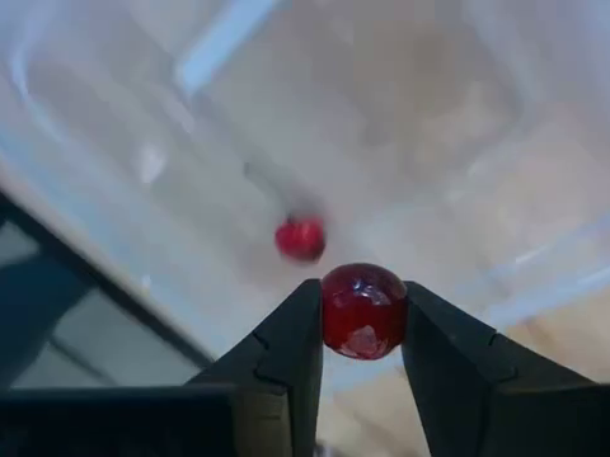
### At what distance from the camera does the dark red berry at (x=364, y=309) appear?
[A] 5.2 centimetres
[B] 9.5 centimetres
[B] 9.5 centimetres

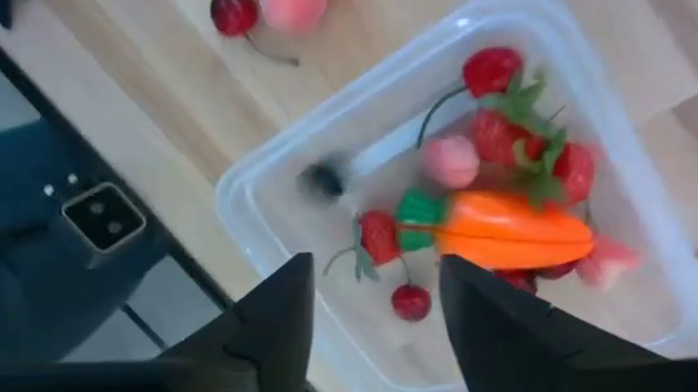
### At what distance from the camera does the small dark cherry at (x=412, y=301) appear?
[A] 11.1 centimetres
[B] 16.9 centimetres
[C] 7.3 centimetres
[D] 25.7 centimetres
[D] 25.7 centimetres

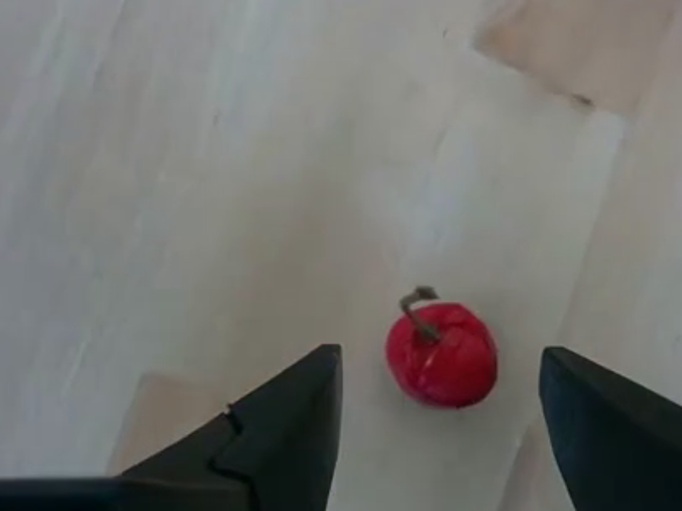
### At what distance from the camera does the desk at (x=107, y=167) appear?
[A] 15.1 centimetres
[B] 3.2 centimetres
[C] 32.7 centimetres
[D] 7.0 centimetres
[A] 15.1 centimetres

